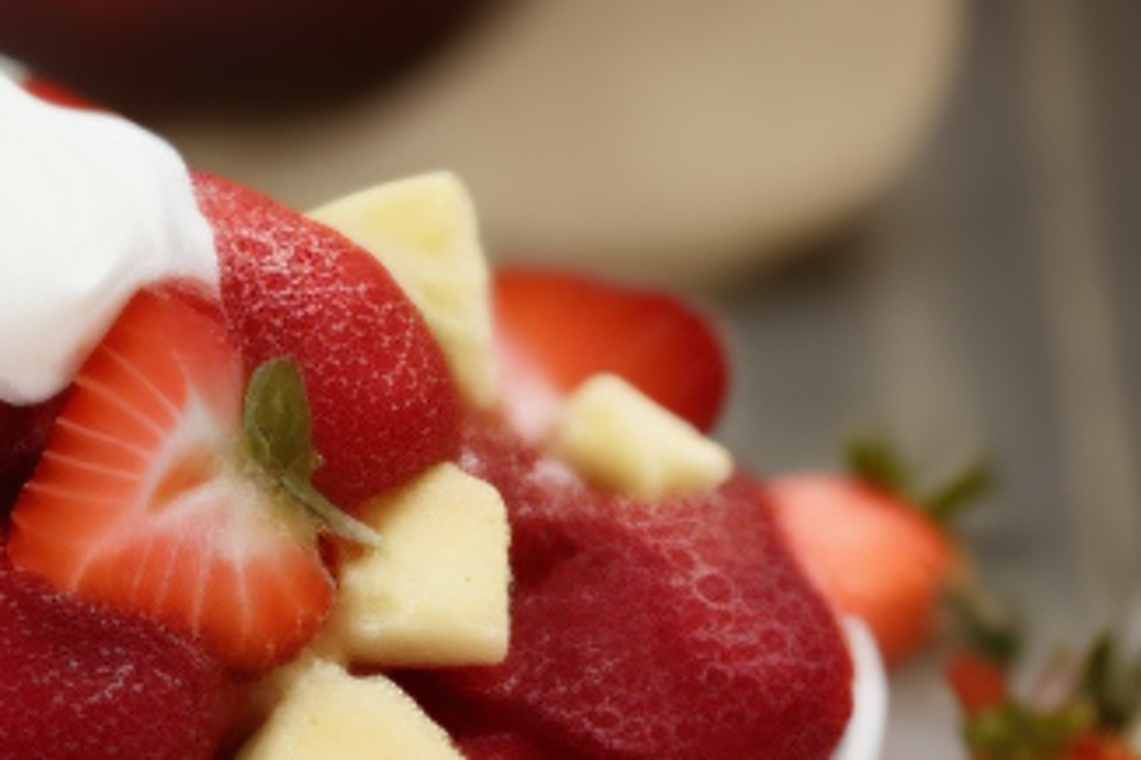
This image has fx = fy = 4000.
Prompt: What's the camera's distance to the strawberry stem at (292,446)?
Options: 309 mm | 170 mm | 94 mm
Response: 309 mm

